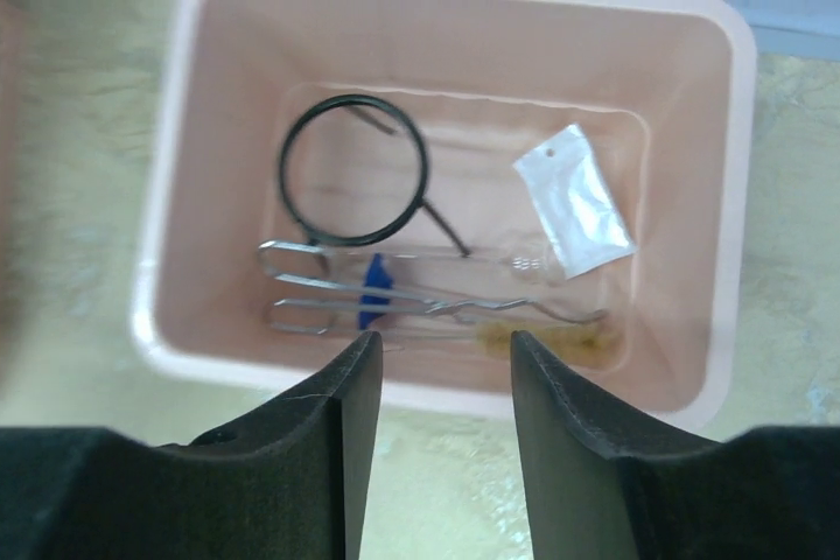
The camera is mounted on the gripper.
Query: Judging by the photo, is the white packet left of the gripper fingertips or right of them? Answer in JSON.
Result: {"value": "right"}
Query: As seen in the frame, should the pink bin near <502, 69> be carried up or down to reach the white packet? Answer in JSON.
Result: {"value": "down"}
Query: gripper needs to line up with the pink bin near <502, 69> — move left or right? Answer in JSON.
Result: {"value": "right"}
